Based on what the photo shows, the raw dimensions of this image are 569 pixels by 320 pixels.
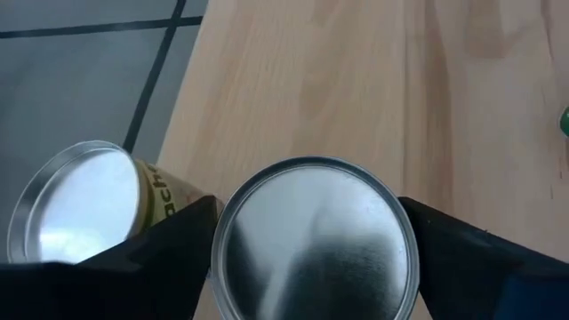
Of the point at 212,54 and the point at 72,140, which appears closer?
the point at 212,54

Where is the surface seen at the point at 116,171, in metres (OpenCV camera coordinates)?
(-0.074, 0.003, 0.124)

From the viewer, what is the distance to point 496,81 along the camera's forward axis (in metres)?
0.350

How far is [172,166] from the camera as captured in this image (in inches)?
9.26

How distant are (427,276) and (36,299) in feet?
0.301

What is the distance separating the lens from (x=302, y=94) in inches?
9.09

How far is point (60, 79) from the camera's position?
1.935 meters

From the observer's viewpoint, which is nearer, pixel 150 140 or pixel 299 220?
pixel 299 220

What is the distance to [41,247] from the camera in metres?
0.120

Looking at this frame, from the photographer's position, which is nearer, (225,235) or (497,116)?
(225,235)

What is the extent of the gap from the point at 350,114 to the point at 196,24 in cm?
191.2

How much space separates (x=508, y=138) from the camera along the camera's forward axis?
32.4cm

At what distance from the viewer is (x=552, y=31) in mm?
356

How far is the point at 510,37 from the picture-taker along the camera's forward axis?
1.199 feet

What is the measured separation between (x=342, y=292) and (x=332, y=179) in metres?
0.035

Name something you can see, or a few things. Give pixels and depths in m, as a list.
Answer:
- peach can (313, 239): 0.092 m

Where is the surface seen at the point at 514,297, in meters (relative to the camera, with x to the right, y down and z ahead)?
(0.047, 0.028, 0.059)

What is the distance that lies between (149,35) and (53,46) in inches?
32.70
